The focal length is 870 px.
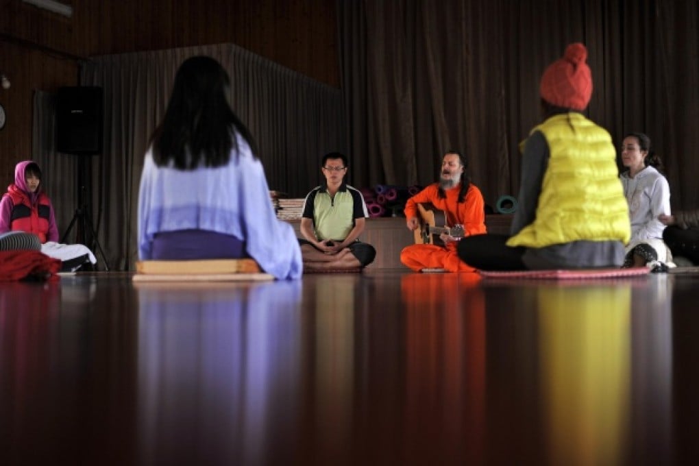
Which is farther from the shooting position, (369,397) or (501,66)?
(501,66)

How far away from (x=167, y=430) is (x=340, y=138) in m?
8.52

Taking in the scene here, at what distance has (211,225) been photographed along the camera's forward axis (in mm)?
3057

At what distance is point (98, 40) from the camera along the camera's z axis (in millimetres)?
7945

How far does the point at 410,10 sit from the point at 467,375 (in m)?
8.08

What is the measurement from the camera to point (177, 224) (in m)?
3.06

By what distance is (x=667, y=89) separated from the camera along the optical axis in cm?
745

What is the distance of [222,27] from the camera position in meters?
8.46

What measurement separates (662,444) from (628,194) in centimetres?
474

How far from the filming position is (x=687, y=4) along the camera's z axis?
24.3ft

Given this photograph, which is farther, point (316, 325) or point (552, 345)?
point (316, 325)

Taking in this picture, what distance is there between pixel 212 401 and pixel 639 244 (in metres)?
4.43

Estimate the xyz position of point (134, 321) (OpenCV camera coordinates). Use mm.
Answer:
(-254, 104, 1030)

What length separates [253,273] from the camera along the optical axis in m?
3.20

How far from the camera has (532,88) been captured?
795cm

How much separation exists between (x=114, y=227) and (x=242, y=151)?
5066 mm

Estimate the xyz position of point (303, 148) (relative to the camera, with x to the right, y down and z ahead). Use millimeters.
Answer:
(-437, -811, 8352)

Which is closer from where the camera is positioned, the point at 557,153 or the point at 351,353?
the point at 351,353

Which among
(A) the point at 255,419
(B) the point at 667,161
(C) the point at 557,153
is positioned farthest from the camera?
(B) the point at 667,161

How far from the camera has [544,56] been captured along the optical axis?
7879 mm

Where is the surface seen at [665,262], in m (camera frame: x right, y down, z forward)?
(1.65, 0.15, 4.54)

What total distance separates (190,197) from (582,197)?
4.50 feet

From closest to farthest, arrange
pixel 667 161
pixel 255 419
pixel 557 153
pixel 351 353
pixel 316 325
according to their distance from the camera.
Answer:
pixel 255 419 < pixel 351 353 < pixel 316 325 < pixel 557 153 < pixel 667 161
